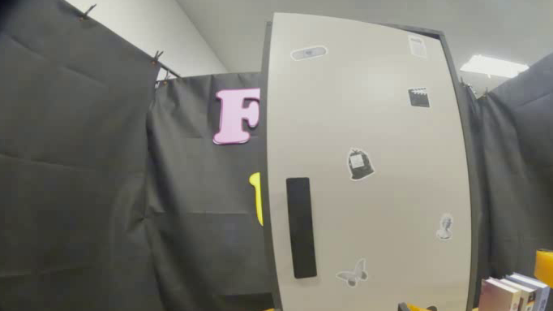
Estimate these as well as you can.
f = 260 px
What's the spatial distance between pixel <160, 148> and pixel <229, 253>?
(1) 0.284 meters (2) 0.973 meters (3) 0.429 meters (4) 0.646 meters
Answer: (4) 0.646 meters
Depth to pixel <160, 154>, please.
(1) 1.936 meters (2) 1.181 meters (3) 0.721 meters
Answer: (2) 1.181 meters
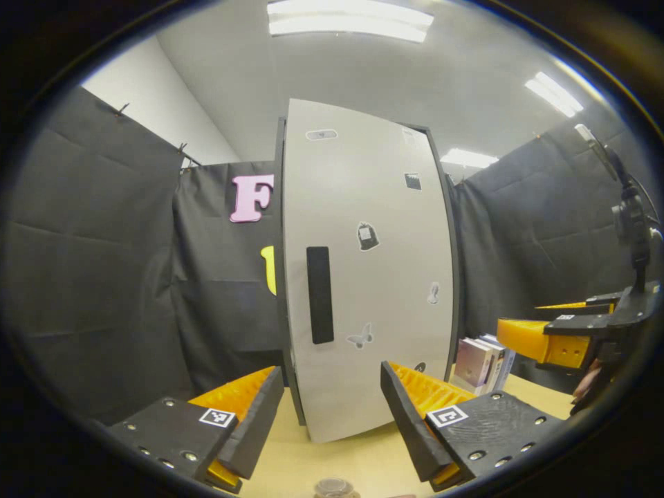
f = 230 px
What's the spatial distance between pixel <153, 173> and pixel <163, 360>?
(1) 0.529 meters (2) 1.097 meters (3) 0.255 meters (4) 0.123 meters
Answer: (2) 1.097 meters
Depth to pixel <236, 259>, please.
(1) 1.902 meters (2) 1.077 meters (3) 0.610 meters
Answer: (2) 1.077 meters
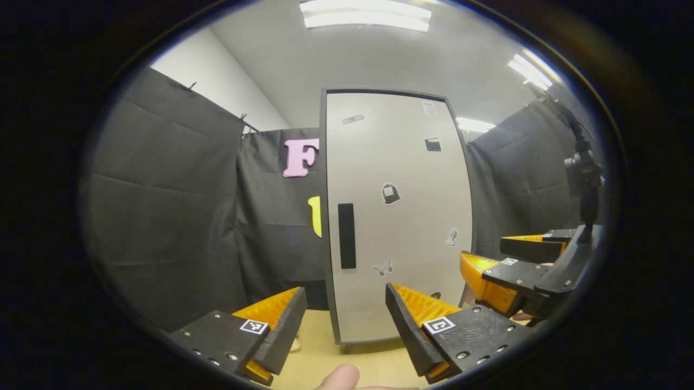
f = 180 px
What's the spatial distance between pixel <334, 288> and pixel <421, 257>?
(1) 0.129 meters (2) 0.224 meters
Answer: (2) 0.224 meters
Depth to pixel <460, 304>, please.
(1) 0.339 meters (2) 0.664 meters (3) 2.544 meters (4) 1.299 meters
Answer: (1) 0.339 meters
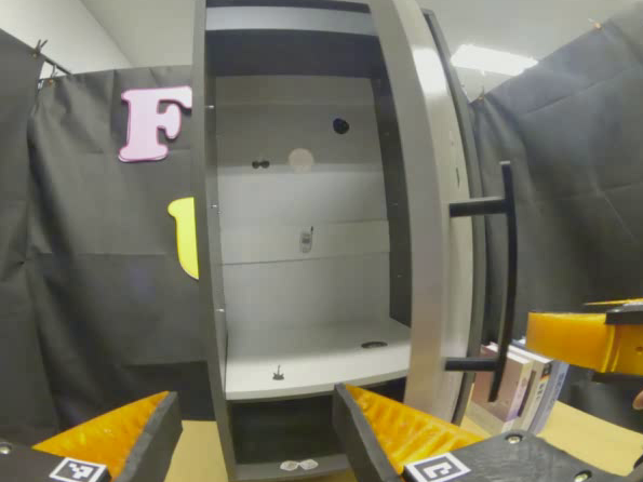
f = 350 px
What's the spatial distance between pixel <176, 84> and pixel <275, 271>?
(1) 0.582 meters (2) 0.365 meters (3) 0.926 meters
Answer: (3) 0.926 meters
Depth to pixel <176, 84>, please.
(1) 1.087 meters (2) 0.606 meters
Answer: (1) 1.087 meters
